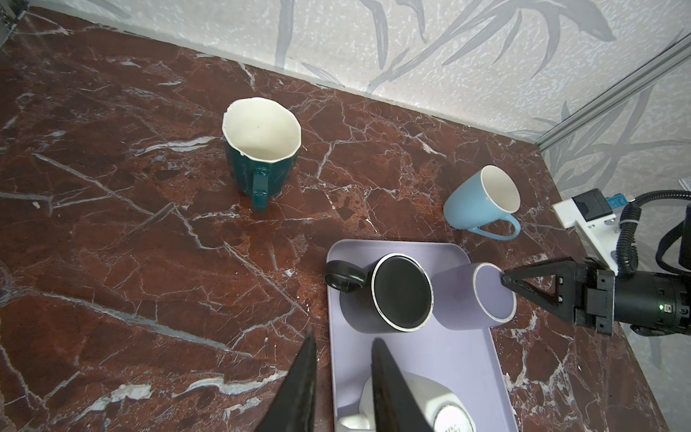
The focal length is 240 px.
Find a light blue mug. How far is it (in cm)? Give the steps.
Position in the image: (486, 200)
Opposite edges: (477, 233), (496, 166)
Apparent size = √((496 - 477)² + (233 - 166)²) = 70 px
Physical size ≈ 11.8 cm
Distance = focal length · physical size / apparent size = 240 · 11.8 / 70 = 40.5 cm
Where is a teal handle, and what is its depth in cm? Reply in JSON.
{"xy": [260, 183], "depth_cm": 25.8}
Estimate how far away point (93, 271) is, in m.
0.258
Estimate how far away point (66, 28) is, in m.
0.351
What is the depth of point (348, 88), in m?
0.552
